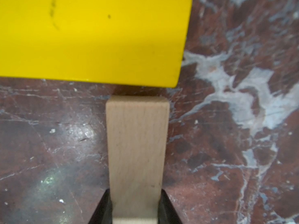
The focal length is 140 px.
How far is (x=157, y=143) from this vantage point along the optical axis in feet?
0.223

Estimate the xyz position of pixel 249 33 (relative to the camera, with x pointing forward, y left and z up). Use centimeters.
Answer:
(7.0, -4.5, 3.4)

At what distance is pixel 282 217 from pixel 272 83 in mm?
116

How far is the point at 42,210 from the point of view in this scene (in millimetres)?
99

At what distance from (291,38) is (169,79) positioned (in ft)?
0.206

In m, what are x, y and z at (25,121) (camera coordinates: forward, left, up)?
(0.072, 0.072, -0.005)

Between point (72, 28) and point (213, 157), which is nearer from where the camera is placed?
point (72, 28)

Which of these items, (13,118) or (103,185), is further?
(103,185)

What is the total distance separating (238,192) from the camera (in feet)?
0.361

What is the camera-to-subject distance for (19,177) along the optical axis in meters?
0.086

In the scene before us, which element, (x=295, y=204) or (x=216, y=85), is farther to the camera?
(x=295, y=204)

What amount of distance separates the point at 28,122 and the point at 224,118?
115 mm

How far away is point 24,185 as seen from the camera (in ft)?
0.291

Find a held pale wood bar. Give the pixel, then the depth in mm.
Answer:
(137, 145), 67 mm

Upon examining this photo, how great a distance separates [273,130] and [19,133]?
154 millimetres

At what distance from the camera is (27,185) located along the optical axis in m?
0.089

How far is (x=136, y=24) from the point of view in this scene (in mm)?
50

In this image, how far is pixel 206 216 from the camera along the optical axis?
0.386ft
